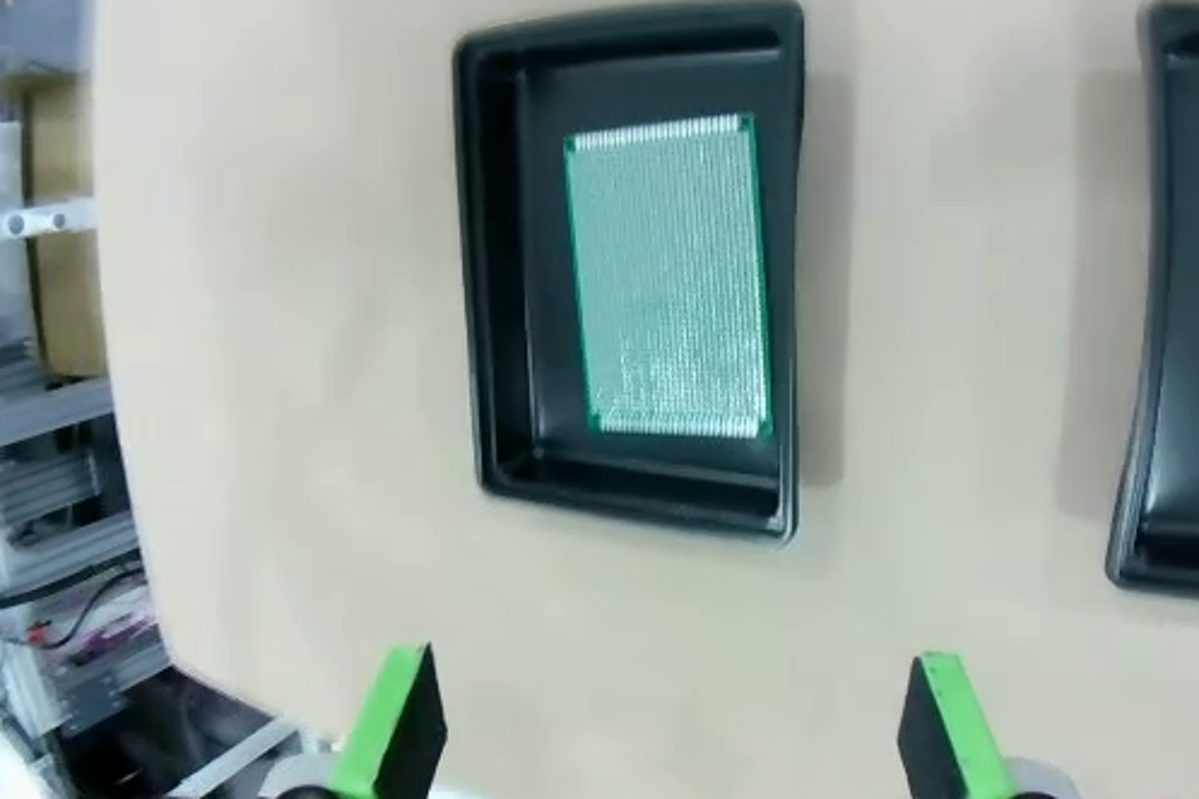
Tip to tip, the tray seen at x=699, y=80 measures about 18.7 cm.
